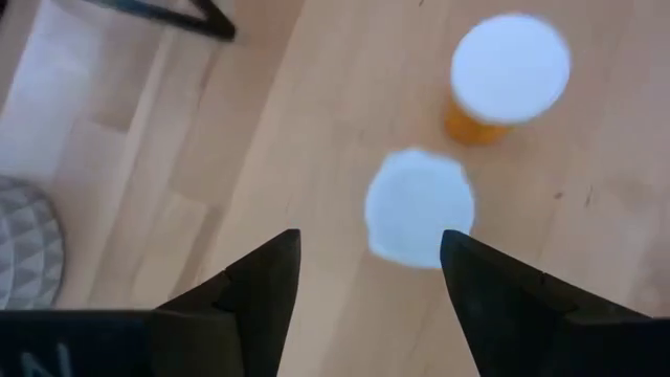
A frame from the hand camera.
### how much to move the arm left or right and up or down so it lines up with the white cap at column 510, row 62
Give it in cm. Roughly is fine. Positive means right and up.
[6, 6]

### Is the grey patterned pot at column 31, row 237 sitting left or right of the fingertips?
left

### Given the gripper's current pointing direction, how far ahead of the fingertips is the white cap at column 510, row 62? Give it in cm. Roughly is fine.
5

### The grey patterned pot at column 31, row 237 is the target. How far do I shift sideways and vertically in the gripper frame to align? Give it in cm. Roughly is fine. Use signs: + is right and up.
[-21, -5]

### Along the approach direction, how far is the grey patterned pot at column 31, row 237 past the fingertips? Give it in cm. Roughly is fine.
10

